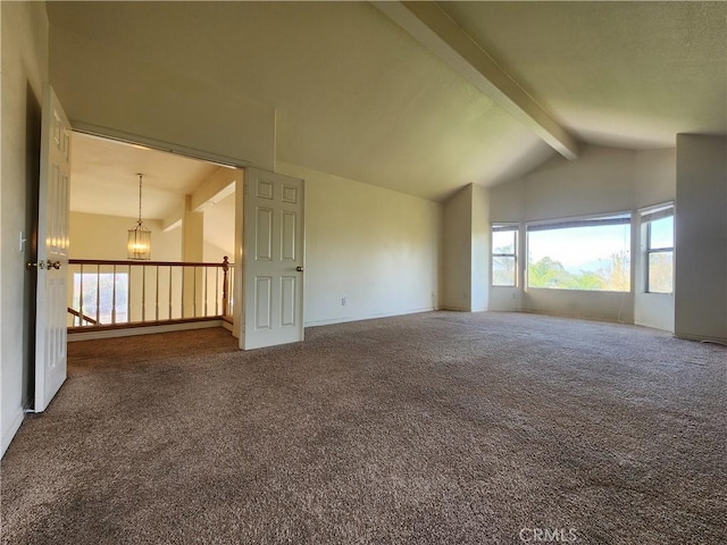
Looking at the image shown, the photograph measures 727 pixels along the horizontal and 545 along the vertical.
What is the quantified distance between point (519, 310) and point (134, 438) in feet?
22.9

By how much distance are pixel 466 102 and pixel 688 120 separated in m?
2.65

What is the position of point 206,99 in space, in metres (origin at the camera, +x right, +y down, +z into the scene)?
(-1.61, -1.78, 3.27)

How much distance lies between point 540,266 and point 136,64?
7.16 meters

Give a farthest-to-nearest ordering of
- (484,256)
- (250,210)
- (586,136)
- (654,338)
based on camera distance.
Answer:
(484,256) → (586,136) → (654,338) → (250,210)

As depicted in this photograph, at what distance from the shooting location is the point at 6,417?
1535 mm

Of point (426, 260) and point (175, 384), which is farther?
point (426, 260)

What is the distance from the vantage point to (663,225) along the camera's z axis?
16.4 feet

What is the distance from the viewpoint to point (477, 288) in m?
6.85

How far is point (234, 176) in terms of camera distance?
4430 mm

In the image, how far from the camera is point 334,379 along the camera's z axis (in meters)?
2.56

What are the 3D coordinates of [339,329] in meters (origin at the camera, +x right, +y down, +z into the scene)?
(-0.37, 0.86, 4.78)

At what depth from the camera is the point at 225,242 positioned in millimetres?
9383

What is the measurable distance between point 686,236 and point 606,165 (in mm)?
2108

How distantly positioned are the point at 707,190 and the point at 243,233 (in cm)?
582

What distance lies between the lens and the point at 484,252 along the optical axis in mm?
6977

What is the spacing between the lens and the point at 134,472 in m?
1.36

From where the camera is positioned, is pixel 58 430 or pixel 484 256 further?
pixel 484 256

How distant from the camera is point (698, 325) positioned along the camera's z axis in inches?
164

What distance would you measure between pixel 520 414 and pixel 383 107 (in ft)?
12.3

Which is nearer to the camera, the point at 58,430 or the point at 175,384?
the point at 58,430

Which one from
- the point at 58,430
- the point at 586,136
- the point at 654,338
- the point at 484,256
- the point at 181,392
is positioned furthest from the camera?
the point at 484,256

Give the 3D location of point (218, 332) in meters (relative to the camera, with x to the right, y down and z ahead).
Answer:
(-2.07, 0.85, 4.57)
